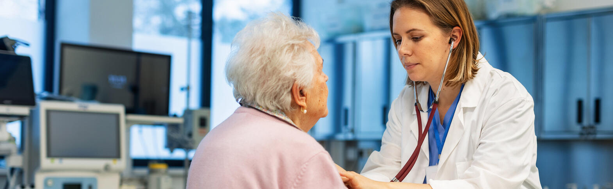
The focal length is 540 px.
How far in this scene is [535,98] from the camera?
4.22 metres

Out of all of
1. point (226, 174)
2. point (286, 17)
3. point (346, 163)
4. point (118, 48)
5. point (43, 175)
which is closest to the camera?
point (226, 174)

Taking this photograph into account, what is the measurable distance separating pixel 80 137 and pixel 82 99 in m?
0.42

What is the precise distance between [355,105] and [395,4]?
3.62 metres

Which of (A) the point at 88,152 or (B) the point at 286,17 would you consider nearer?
(B) the point at 286,17

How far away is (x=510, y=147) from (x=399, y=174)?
33 centimetres

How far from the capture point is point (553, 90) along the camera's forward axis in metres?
4.15

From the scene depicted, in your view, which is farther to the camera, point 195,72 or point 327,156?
point 195,72

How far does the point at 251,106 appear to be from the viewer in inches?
46.8

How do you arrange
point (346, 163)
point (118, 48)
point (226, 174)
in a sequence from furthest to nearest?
point (346, 163) > point (118, 48) > point (226, 174)

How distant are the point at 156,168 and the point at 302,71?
2737mm

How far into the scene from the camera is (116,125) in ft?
10.6

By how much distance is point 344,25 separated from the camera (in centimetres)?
532

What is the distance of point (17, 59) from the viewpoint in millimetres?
2822

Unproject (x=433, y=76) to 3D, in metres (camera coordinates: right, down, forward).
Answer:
(0.35, -0.05, 1.51)

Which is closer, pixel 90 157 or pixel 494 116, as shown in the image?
pixel 494 116

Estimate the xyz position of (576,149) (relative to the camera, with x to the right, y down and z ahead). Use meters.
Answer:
(2.17, 0.44, 4.36)

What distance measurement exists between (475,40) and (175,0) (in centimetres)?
413

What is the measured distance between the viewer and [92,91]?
349 cm

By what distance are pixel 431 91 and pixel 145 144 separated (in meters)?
3.68

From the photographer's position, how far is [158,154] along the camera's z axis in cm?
490

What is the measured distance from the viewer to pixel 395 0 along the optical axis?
5.14ft

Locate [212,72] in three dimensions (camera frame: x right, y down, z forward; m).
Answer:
(-0.95, -0.22, 5.47)
